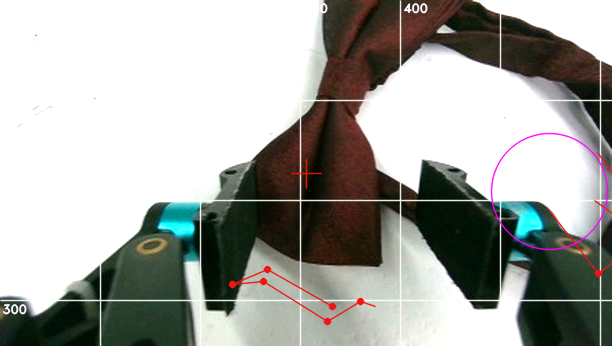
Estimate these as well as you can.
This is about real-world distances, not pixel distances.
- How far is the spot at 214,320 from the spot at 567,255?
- It comes to 10.0 centimeters.
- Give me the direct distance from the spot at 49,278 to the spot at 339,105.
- Just about 11.8 centimeters.
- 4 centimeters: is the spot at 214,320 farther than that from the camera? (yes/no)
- Yes
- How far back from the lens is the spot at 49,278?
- Maybe 11.0 centimeters.
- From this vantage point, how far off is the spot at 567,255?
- Roughly 5.7 centimeters.
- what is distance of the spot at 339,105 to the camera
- Maybe 10.5 centimeters.
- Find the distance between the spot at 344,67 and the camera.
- It's about 10.8 centimeters away.
